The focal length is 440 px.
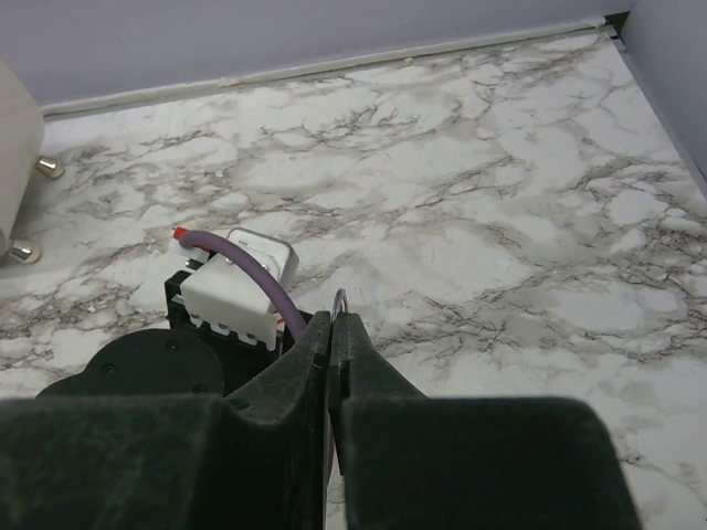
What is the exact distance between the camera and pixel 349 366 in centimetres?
9.5

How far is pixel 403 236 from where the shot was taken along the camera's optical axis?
45.4 cm

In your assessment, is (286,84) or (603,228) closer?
(603,228)

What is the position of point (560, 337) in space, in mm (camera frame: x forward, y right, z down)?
(387, 183, 63)

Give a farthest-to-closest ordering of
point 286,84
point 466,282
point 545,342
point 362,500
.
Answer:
point 286,84, point 466,282, point 545,342, point 362,500

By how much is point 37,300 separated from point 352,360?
0.508m

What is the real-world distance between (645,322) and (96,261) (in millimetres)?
562

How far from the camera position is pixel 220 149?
54.4 cm

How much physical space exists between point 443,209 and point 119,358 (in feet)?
1.168

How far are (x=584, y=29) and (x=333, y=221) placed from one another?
0.445 m

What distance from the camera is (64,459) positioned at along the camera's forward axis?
0.102 feet

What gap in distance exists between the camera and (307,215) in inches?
18.91

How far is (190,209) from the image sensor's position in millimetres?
504

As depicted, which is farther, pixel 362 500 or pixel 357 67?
pixel 357 67

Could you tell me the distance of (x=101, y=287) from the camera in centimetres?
46.7

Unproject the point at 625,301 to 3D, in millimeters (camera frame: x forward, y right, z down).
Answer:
(394, 247, 32)

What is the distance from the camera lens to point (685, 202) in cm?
43.5
